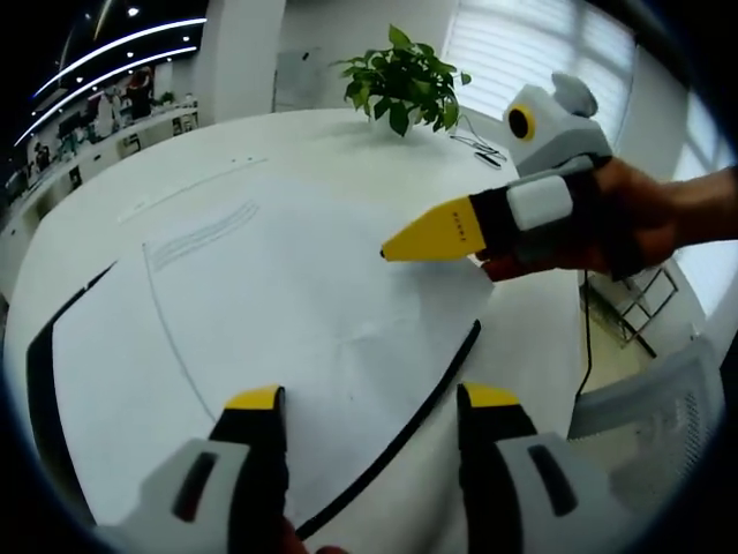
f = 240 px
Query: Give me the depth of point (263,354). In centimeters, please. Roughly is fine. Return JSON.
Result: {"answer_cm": 14}
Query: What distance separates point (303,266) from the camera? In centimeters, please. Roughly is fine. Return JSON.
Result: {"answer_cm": 20}
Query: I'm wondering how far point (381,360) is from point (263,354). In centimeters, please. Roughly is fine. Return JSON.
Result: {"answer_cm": 8}
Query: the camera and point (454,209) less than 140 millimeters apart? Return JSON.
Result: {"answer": true}
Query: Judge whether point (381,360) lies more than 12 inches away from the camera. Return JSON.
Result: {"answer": false}
